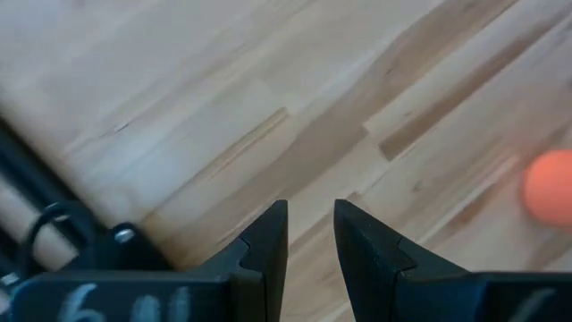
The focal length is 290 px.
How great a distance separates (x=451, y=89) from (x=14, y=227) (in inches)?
15.23

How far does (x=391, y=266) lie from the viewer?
0.06 m

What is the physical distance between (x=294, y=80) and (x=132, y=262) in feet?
0.63

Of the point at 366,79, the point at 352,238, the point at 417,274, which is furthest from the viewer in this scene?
the point at 366,79

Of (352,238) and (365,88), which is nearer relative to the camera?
(352,238)

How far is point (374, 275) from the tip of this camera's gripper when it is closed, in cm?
4.1

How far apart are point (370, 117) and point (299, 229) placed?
0.392 feet

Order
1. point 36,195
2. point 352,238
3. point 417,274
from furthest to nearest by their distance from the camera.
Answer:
point 36,195
point 352,238
point 417,274

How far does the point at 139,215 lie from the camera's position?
0.23m

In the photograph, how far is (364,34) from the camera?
0.26 metres

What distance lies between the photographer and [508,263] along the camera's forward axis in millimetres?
304

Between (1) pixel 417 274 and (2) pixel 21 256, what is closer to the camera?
(1) pixel 417 274

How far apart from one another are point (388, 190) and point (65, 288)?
267 millimetres

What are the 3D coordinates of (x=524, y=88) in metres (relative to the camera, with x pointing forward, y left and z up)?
(0.289, -0.239, 0.075)

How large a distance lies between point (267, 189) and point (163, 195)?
8.6 cm

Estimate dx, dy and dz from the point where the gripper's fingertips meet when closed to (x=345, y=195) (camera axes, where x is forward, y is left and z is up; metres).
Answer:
(0.156, -0.043, -0.010)

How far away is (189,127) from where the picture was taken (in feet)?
0.78

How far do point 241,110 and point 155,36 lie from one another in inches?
3.44

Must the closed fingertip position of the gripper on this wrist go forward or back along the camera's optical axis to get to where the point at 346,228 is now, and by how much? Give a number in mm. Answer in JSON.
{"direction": "back", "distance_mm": 20}

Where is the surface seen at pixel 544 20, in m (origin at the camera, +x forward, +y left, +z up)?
(0.287, -0.257, 0.143)

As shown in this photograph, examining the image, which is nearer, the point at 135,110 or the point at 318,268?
the point at 135,110

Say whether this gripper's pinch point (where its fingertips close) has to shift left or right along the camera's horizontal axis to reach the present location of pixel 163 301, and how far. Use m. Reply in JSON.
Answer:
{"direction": "left", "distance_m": 0.026}

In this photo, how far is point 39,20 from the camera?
211 mm

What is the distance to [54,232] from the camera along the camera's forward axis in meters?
0.22

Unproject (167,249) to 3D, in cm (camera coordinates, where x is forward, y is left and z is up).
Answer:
(24.1, 10.0, -7.2)

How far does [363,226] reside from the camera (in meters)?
0.08

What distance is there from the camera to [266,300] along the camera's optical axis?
60 millimetres
